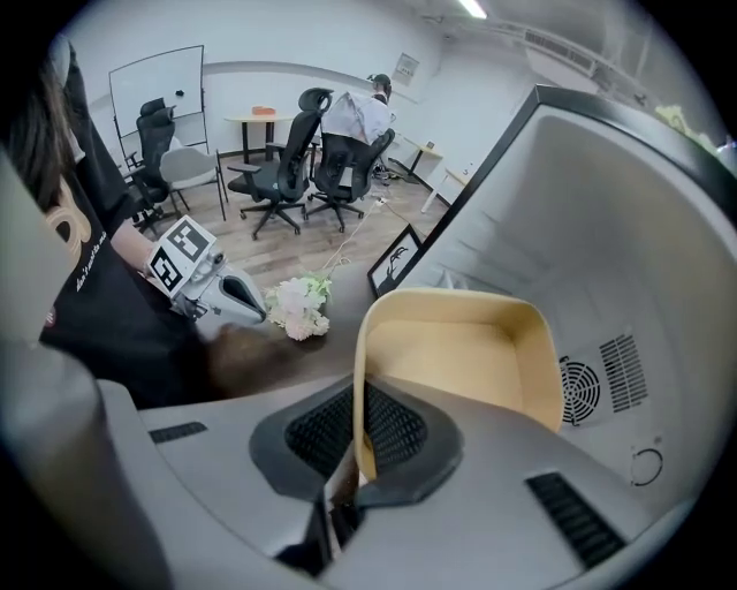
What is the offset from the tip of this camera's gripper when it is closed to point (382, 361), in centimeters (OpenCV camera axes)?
(2.1, 0.4, 2.5)

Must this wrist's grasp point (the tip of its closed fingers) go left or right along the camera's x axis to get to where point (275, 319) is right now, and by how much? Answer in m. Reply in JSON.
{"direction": "left", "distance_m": 0.188}

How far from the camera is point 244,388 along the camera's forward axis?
279mm

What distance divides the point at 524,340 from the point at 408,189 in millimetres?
3371

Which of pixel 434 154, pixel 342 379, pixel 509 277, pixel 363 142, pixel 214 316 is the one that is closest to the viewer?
pixel 342 379

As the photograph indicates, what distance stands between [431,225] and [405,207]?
45.7cm

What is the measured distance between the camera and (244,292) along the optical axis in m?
0.26

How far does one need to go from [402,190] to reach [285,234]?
7.306ft

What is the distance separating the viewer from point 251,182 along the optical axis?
953 mm

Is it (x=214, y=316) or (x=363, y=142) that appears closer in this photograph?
(x=214, y=316)

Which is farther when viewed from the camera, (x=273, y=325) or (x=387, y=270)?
(x=387, y=270)

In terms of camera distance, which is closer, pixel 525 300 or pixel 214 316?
pixel 525 300

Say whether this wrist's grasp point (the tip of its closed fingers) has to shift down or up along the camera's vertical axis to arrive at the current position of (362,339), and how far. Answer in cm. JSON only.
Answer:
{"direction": "up", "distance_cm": 2.2}

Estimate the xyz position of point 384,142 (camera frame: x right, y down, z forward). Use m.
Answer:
(0.132, -1.048, 1.016)

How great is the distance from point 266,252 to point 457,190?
3.21m

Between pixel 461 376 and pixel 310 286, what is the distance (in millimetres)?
323

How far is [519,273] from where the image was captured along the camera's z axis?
0.677 ft

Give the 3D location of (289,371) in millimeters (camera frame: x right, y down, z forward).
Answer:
(-158, 171, 327)

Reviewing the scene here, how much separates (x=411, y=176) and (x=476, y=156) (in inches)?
54.40

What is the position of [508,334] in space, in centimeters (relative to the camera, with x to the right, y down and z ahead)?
(14.4, 4.5, 14.4)

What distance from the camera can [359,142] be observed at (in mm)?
1007

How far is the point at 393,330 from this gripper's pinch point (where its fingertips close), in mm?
48

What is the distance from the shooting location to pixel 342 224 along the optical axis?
1685 mm

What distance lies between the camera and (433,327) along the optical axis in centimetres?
14.3

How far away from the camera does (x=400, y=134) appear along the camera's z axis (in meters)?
2.99

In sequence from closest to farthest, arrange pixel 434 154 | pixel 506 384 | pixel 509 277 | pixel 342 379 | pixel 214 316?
pixel 342 379 → pixel 506 384 → pixel 509 277 → pixel 214 316 → pixel 434 154

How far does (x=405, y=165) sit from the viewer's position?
3.30m
